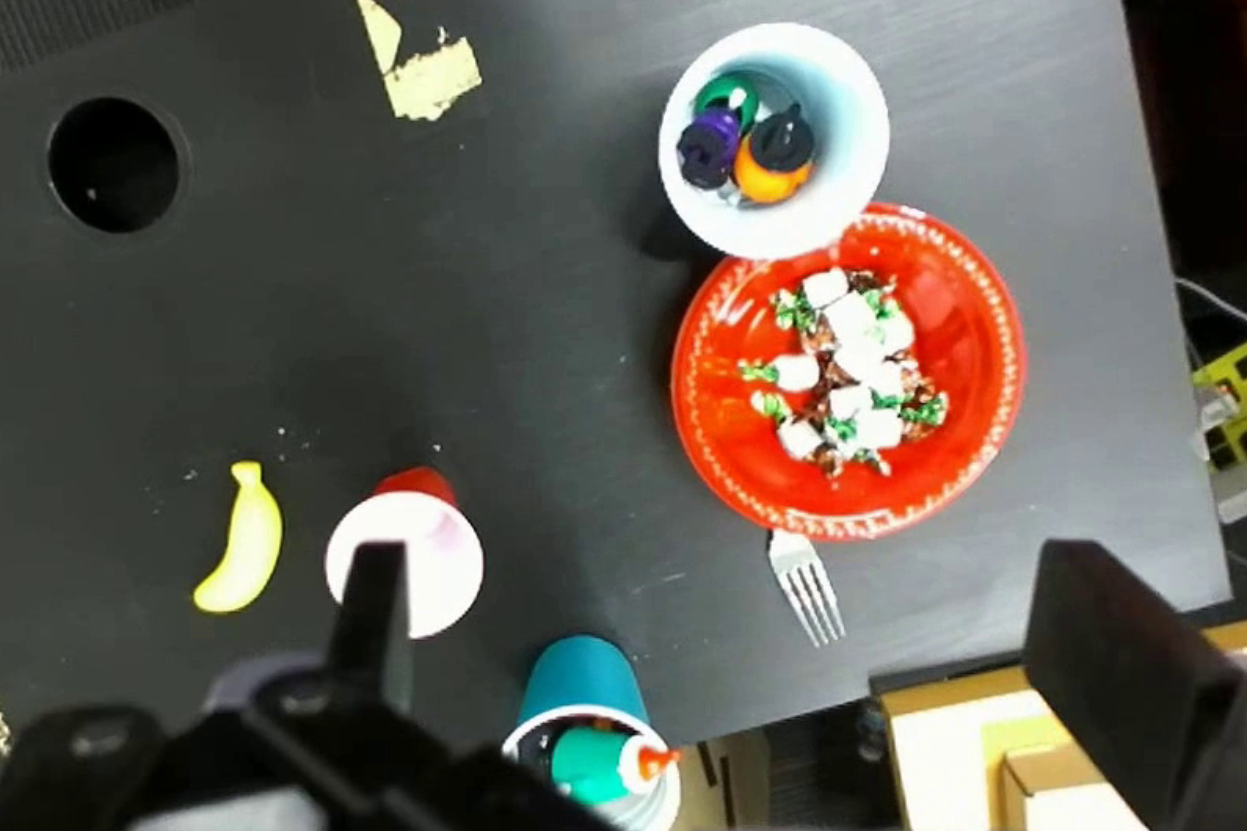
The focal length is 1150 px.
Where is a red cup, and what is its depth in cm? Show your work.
Pixel: (432, 574)
Edges: (361, 503), (457, 621)
Size in the image = √((457 - 361)² + (621 - 503)²) = 152 px
True size ≈ 8.4 cm
Depth = focal length × true size / size in the image = 1150 × 8.4 / 152 = 63.6 cm
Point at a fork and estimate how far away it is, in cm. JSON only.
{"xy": [807, 587], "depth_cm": 68.6}
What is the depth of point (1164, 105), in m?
1.305
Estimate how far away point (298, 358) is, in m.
0.659
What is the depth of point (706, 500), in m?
0.674
